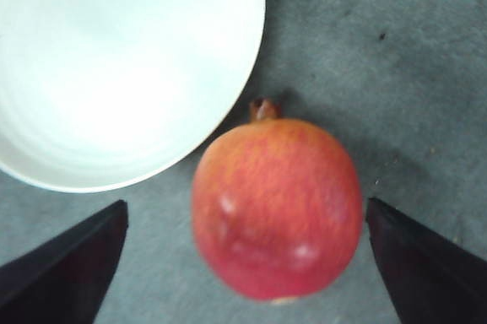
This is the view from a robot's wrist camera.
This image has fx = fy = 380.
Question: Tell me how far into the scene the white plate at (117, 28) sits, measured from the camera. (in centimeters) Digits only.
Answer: 23.8

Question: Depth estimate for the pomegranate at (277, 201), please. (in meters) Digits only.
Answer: 0.141

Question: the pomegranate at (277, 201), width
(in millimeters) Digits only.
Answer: 73

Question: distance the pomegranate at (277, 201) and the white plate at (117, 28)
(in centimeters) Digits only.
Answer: 15.9

